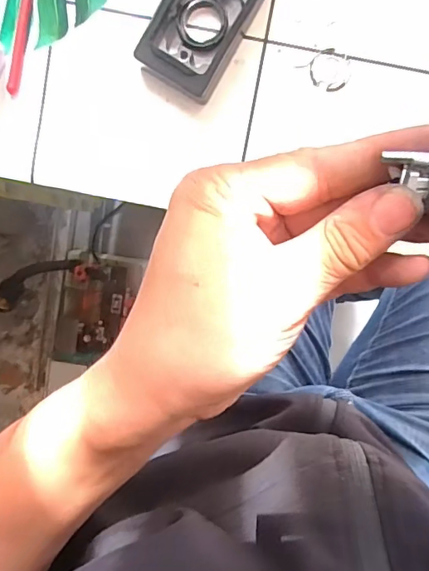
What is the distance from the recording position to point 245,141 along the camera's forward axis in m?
0.27

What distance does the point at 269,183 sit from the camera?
0.518 ft

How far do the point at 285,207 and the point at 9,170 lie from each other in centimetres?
18.9

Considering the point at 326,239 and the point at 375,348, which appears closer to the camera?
the point at 326,239

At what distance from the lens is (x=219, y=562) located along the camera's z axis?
0.673 feet

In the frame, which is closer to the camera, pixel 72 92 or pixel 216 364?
pixel 216 364

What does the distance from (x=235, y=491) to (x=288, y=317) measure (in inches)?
6.61

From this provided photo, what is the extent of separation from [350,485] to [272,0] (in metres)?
0.27

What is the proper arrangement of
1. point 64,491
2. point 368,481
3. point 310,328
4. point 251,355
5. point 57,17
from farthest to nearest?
point 310,328 > point 57,17 > point 368,481 > point 64,491 > point 251,355

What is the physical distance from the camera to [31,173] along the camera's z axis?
0.912ft

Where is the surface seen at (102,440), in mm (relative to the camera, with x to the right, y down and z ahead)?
(-40, 56, 171)

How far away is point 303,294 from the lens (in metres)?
0.15

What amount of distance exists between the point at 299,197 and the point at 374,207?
0.081ft

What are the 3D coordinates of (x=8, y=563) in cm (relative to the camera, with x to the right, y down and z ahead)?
(-10.1, 13.7, 23.3)

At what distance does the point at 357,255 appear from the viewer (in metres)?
0.15

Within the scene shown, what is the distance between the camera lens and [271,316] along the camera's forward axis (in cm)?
14.8

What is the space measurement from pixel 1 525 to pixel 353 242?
20.3cm

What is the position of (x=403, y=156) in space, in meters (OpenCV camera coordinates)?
(0.059, -0.041, 0.145)

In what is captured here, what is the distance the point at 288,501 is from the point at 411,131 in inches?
7.66

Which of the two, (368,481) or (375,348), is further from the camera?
(375,348)

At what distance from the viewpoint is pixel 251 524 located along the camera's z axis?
25.4 cm

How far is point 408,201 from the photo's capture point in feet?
0.47

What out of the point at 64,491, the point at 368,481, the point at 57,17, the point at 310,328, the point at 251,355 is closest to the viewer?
the point at 251,355
